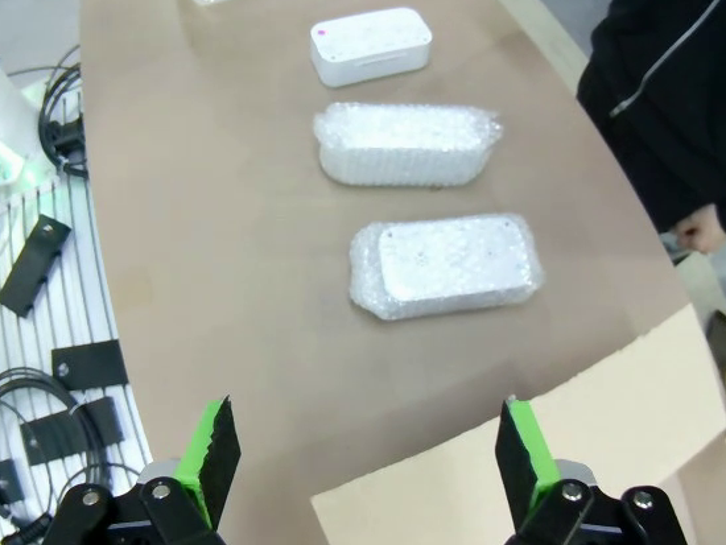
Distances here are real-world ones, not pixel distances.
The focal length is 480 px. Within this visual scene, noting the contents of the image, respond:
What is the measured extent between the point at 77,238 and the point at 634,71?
83.4 cm

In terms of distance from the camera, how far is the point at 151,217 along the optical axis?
467 millimetres

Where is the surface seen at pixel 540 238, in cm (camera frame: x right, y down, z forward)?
(18.9, -3.6, 48.5)

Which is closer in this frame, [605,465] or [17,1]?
[605,465]

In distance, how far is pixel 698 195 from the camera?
56.6 cm

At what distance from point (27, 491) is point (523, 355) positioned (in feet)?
2.110

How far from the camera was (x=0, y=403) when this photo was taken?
514 millimetres

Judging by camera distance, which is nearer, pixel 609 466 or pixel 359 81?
pixel 609 466

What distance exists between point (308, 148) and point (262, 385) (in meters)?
0.254

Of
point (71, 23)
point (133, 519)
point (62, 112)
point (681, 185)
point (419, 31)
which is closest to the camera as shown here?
point (133, 519)

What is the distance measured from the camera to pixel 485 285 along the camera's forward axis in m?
0.408

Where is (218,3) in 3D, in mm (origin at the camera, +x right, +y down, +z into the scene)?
(-199, -381, 578)

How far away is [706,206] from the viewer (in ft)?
1.912

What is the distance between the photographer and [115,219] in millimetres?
465

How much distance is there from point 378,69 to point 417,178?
15.7cm

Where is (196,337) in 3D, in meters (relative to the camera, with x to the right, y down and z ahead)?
(-0.157, 0.061, 0.430)

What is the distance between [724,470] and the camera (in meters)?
0.330

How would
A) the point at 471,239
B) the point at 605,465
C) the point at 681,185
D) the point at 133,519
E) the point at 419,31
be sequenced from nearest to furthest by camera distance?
the point at 133,519, the point at 605,465, the point at 471,239, the point at 419,31, the point at 681,185

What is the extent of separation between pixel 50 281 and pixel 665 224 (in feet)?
3.125

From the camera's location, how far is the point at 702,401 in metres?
0.320

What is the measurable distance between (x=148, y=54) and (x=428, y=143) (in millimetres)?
400

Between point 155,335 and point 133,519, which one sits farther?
point 155,335

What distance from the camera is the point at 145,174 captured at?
0.484 m
